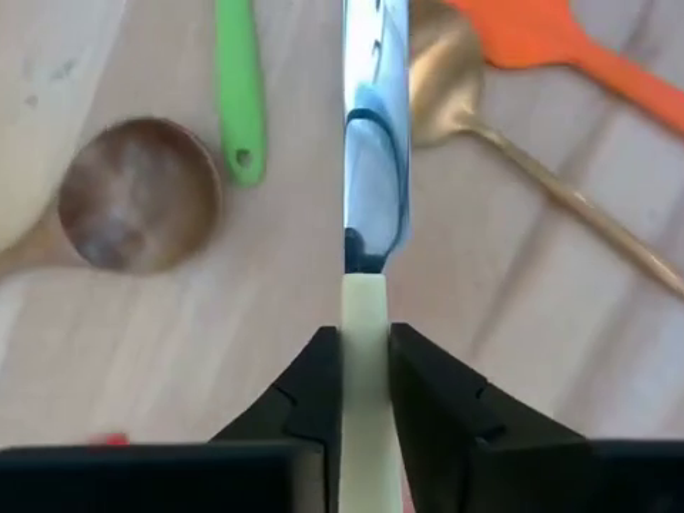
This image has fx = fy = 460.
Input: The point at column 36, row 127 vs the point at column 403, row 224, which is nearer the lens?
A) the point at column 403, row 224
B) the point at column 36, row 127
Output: A) the point at column 403, row 224
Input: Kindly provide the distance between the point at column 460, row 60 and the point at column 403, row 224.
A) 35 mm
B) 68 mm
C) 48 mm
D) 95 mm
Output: D) 95 mm
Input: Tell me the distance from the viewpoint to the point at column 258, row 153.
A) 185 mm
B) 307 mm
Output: A) 185 mm
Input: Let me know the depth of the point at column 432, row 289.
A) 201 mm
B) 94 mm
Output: A) 201 mm
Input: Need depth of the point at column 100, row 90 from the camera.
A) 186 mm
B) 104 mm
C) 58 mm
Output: A) 186 mm
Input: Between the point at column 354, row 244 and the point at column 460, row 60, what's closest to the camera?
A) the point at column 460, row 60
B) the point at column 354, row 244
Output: B) the point at column 354, row 244
